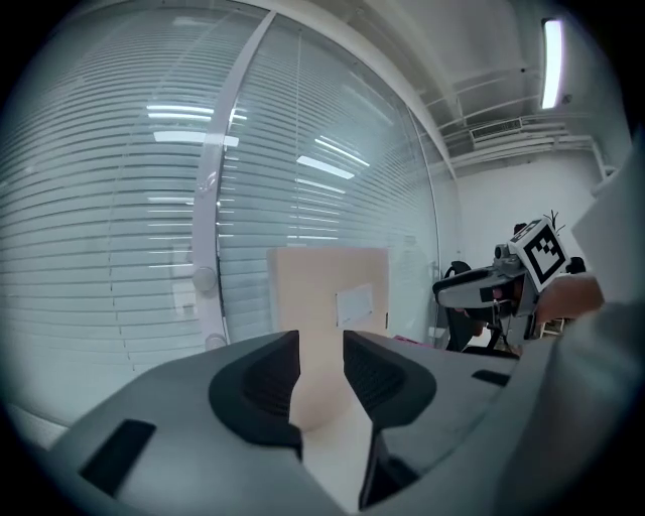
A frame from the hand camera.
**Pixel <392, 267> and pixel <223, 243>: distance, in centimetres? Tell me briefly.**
Roughly 48.6 cm in a straight line.

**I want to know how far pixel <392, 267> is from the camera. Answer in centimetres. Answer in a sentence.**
It's about 49.0 cm away.

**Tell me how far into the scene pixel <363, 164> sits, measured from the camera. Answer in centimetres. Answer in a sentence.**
It's 42.1 cm away.

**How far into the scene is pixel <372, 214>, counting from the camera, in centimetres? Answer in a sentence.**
I'd estimate 43.4 cm.

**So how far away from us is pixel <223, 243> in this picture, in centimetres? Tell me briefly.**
21.6 cm.

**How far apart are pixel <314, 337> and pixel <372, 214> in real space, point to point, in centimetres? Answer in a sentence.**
It's about 37.6 cm.

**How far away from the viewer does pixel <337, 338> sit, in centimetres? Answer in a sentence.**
I'd estimate 21.6 cm.

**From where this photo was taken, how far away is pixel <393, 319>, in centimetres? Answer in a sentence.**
I'd estimate 49.5 cm.

